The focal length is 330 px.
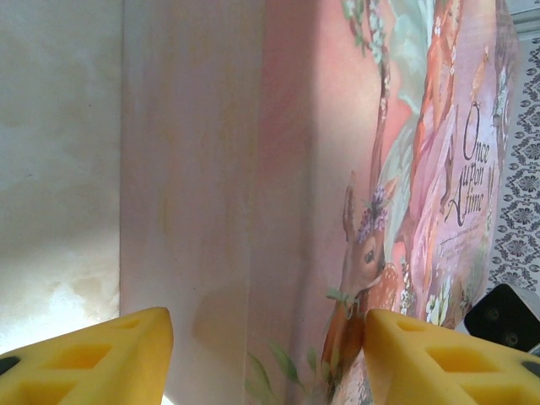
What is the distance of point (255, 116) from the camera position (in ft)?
0.230

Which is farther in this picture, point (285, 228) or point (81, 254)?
point (81, 254)

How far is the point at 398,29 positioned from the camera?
0.083 m

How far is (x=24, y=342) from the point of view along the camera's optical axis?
4.17 inches

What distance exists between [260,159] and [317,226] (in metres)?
0.018

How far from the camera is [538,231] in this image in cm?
58.2

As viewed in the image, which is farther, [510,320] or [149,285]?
[510,320]

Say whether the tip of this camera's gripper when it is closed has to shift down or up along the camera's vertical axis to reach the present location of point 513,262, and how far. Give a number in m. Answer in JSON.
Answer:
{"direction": "down", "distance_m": 0.071}

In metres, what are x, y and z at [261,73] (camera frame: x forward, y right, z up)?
(0.068, 0.000, 0.027)

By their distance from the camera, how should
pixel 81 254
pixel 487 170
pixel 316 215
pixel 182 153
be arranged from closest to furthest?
pixel 316 215
pixel 182 153
pixel 81 254
pixel 487 170

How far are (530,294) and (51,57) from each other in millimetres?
269

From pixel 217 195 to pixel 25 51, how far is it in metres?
0.074

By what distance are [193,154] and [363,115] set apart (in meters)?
0.043

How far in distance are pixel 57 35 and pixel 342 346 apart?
12.3cm

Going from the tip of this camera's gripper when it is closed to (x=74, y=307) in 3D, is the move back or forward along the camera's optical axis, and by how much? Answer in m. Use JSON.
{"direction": "forward", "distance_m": 0.022}

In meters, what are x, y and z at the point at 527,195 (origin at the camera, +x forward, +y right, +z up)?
(0.598, 0.480, 0.018)

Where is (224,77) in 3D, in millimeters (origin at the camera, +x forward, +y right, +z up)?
(76, -9, 29)

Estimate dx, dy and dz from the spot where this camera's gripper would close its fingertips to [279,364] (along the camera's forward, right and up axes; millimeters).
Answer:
(-20, 3, -1)

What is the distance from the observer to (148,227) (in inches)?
4.20

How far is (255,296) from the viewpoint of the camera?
0.243 feet

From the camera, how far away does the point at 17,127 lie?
0.097 metres

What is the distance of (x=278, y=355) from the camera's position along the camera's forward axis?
73 millimetres

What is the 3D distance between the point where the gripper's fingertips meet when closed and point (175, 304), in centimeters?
2.8

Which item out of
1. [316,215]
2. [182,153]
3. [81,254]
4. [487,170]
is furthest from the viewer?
[487,170]

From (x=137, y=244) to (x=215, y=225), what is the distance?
4.4cm

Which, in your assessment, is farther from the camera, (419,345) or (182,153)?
(182,153)

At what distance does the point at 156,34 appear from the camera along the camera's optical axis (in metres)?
0.097
